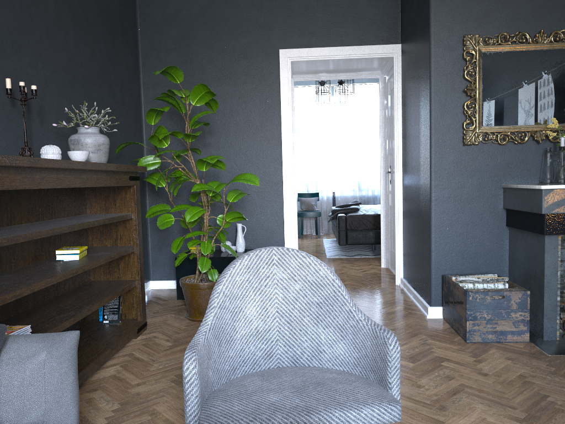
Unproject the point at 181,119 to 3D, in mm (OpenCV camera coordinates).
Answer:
(-980, -975, 4760)

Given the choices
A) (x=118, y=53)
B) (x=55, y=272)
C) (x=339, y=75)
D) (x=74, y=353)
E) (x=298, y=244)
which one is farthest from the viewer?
(x=298, y=244)

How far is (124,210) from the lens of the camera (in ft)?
11.3

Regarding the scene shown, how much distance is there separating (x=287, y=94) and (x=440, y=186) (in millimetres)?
1819

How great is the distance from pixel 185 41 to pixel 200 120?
0.76 m

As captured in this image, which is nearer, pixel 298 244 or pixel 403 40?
pixel 403 40

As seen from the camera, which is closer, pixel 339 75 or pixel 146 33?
pixel 146 33

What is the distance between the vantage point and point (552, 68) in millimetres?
3426

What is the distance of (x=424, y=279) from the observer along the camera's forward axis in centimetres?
384

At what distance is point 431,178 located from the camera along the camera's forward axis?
356cm

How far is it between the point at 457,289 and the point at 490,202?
75 cm

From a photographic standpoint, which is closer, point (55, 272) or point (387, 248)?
point (55, 272)

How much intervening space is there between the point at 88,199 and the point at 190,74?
72.9 inches

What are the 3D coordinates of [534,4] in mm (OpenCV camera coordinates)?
(1760, -1503, 3419)

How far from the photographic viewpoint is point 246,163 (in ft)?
15.6

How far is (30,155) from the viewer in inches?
102

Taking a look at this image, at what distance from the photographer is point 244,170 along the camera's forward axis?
4767mm

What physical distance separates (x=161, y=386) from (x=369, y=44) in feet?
11.7

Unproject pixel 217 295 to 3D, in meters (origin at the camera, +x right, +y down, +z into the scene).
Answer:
(-0.21, 0.24, 1.56)

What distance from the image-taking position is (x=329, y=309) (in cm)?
166

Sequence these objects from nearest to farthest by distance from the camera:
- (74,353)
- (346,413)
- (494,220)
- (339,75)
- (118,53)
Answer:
(346,413) → (74,353) → (494,220) → (118,53) → (339,75)

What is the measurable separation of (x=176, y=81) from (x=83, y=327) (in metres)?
1.89

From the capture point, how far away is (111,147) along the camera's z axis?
403 cm
